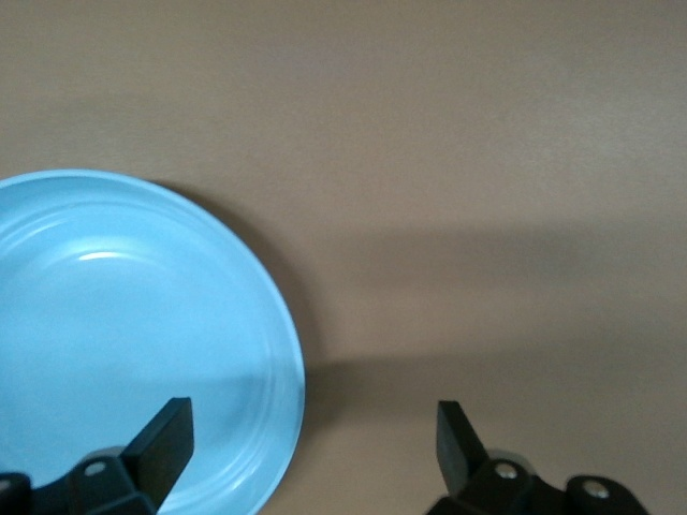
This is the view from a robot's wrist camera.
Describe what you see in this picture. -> A shiny light blue plate lies partly in view on a plain beige-brown surface, with the two dark fingers of a gripper at the bottom and soft shadows to the right.
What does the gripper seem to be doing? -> Possibly reaching for a plate
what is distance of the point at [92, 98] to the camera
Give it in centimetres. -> 20.2 cm
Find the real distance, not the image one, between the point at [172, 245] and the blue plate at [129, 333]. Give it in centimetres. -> 5.2 cm
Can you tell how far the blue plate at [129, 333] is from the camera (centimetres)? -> 21.0 cm
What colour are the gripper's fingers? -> Black
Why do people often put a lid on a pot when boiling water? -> A lid keeps the heat in, so the water boils faster.
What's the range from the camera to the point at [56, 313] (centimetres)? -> 20.9 cm
